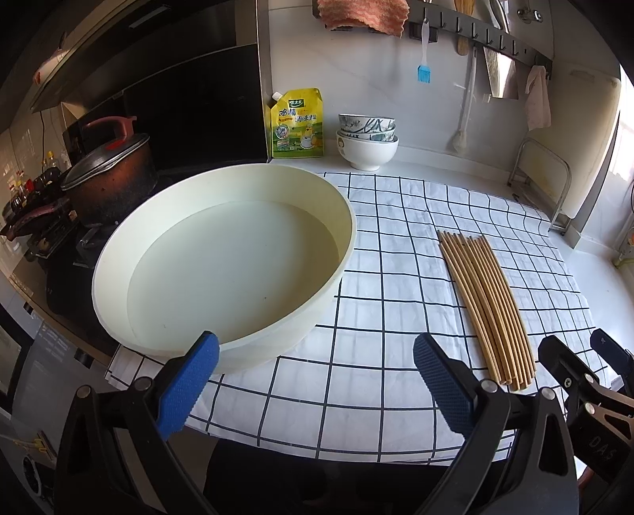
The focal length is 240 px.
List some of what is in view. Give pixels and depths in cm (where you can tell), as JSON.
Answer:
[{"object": "wide cream basin", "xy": [222, 253], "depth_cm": 27.1}, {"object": "lidded pot", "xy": [106, 178]}, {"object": "yellow seasoning pouch", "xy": [298, 122], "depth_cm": 50.5}, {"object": "chopsticks", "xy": [486, 301], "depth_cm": 23.3}]

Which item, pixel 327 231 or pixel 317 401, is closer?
pixel 317 401

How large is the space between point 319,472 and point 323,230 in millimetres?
259

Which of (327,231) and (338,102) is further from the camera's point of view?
(338,102)

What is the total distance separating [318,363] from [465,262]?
234mm

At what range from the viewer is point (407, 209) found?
379 mm

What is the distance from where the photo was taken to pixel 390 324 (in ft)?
0.757

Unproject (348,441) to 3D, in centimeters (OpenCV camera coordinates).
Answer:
(2.4, 13.6, 15.0)

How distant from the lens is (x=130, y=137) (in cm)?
28.5

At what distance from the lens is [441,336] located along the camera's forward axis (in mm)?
217

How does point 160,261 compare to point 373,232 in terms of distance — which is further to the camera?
point 373,232

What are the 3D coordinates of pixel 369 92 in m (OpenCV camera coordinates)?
(0.121, -0.403, 0.447)

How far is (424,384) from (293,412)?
11.6 cm

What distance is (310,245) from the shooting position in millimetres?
279

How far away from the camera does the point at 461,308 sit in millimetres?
242

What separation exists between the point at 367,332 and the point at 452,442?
13.7cm

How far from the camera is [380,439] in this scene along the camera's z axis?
0.493ft

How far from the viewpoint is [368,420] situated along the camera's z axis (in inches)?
6.44
